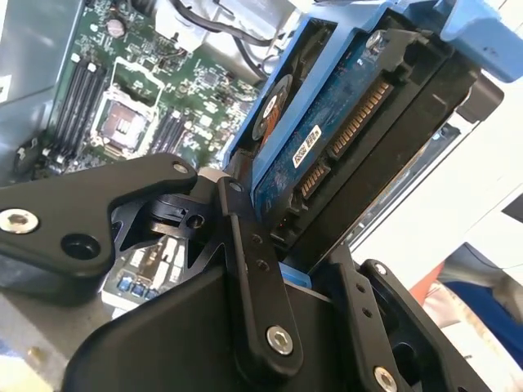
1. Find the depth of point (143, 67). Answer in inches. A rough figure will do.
about 16 inches
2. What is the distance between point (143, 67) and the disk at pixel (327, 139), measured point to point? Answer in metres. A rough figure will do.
about 0.39 metres
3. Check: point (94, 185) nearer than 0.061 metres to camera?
no
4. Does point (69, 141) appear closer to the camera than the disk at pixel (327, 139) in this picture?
no
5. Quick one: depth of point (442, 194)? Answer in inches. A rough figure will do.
about 22 inches
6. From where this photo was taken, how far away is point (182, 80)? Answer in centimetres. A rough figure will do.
about 43 centimetres
